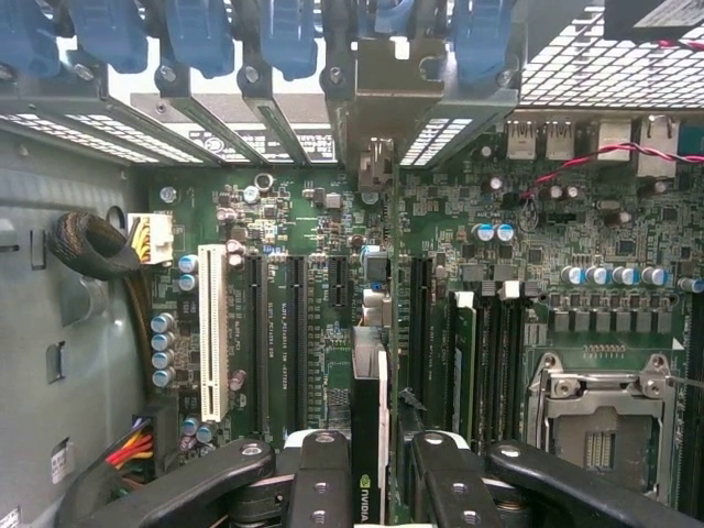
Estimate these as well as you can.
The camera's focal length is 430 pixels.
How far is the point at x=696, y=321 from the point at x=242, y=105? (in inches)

9.4 inches.

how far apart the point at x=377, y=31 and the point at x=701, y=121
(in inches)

6.7 inches.

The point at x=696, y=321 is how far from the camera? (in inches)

8.6 inches.

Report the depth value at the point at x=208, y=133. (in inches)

5.9 inches.

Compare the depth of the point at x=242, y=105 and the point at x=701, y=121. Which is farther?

The point at x=701, y=121.

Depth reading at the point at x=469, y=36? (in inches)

3.6 inches.

